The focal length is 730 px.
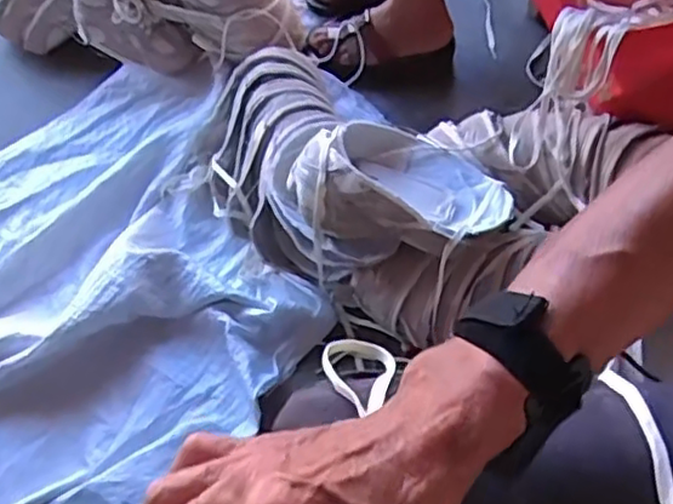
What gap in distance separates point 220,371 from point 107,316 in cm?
15.5

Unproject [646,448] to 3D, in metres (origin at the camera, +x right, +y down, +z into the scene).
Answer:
(0.171, 0.109, 0.396)

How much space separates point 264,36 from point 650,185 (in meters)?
0.891

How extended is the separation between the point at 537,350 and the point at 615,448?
0.457 feet

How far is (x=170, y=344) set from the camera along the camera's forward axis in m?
0.966

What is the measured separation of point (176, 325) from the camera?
3.195 ft

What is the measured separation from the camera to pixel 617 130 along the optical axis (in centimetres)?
90.5

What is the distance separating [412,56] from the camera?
115.3 centimetres

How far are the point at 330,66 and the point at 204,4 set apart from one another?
0.215m

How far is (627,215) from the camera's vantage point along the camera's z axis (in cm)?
30.9

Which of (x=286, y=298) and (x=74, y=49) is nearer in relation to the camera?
(x=286, y=298)

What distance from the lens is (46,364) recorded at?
908mm

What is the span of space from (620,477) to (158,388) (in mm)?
653

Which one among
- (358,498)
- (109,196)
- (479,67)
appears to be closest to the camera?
(358,498)

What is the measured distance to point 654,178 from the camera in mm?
313

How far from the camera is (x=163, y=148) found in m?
1.085

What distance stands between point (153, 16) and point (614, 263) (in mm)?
1020

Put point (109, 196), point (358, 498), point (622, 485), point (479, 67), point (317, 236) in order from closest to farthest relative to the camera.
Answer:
point (358, 498)
point (622, 485)
point (317, 236)
point (109, 196)
point (479, 67)

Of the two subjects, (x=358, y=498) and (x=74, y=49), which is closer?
(x=358, y=498)

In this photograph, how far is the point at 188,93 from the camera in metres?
1.180

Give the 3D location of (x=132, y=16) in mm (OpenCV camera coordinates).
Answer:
(-309, -358, 1116)

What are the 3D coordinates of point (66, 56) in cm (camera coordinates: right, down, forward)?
(-46.2, -33.5, 126.0)
